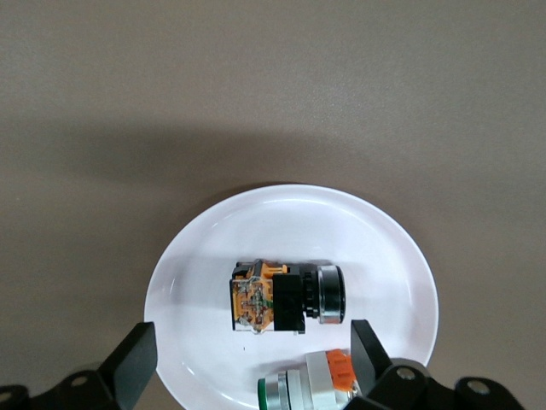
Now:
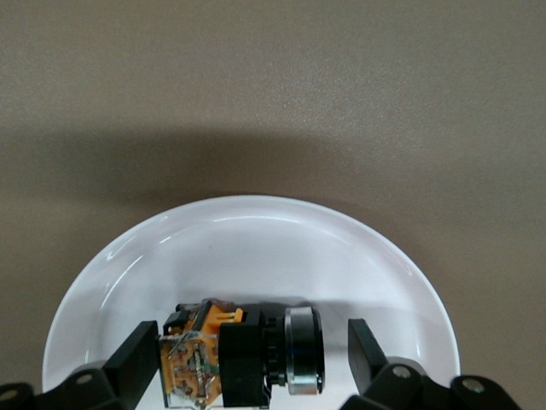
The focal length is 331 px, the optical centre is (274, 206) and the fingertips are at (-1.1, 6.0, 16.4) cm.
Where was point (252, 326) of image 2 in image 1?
[296, 275]
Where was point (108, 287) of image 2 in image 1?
[189, 250]
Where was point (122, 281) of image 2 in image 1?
[198, 246]
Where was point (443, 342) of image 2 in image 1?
[427, 295]
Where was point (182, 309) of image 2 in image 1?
[241, 265]
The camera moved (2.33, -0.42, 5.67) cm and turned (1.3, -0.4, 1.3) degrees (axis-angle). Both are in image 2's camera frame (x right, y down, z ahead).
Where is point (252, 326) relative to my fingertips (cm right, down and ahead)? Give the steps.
Match in image 1: (296, 275)
Lens distortion: small
With the camera's turn undone = (296, 275) rotated by (-1.3, 0.4, -1.3) degrees = (300, 282)
Parallax in x = 300 - 252 = 48 px
Pixels from centre = 300 - 274 = 26 px
Depth = (focal length · move right - pixels from centre · move ahead) / parallax = (331 · 2.33 - 26 · 5.67) / 48 = (771.23 - 147.42) / 48 = 623.81 / 48 = 13.0 cm
Right of the camera = (x - centre x) · depth / focal length = (252 - 274) · 13.0 / 331 = -0.9 cm
Down from the camera = (y - centre y) · depth / focal length = (326 - 206) · 13.0 / 331 = 4.7 cm
Offset = (right, down, depth) - fingertips = (-0.9, 4.7, 13.0) - (-1.1, 6.0, 16.4) = (0.2, -1.3, -3.4) cm
Between the fingers? maybe
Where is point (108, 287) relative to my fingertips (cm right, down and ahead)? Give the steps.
Match in image 1: (189, 250)
Lens distortion: small
With the camera's turn undone = (189, 250) rotated by (-1.3, 0.4, -1.3) degrees = (192, 259)
Parallax in x = 192 - 108 = 84 px
Pixels from centre = 192 - 274 = -82 px
Depth = (focal length · move right - pixels from centre · move ahead) / parallax = (331 · 2.33 - (-82) · 5.67) / 84 = (771.23 - (-464.94)) / 84 = 1236.17 / 84 = 14.7 cm
Right of the camera = (x - centre x) · depth / focal length = (108 - 274) · 14.7 / 331 = -7.4 cm
Down from the camera = (y - centre y) · depth / focal length = (287 - 206) · 14.7 / 331 = 3.6 cm
Offset = (right, down, depth) - fingertips = (-7.4, 3.6, 14.7) - (-1.1, 6.0, 16.4) = (-6.3, -2.4, -1.7) cm
Between the fingers? no
